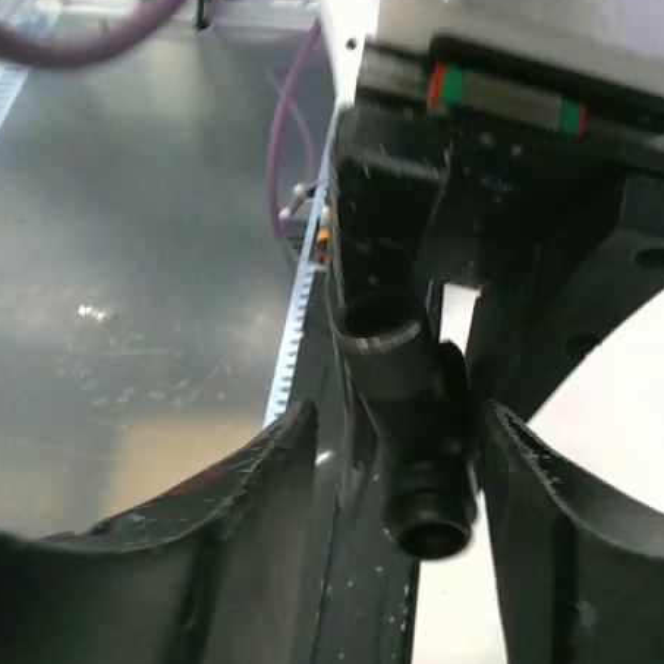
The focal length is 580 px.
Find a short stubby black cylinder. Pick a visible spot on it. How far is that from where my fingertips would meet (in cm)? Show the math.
Where the fingertips would meet: pixel (400, 414), depth ≈ 14.9 cm
Short stubby black cylinder: pixel (409, 378), depth ≈ 12.2 cm
Ahead = object depth - fingertip depth = 12.2 - 14.9 = -2.7 cm
Right of the fingertips ≈ 0.3 cm
Down from the fingertips ≈ -1.1 cm
Straight-line distance = sqrt(ahead^2 + right^2 + down^2) = sqrt((-2.7)^2 + 0.3^2 + (-1.1)^2) = 2.9 cm
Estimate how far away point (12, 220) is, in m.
0.537
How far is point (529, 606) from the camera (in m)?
0.098
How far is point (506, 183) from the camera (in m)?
0.119
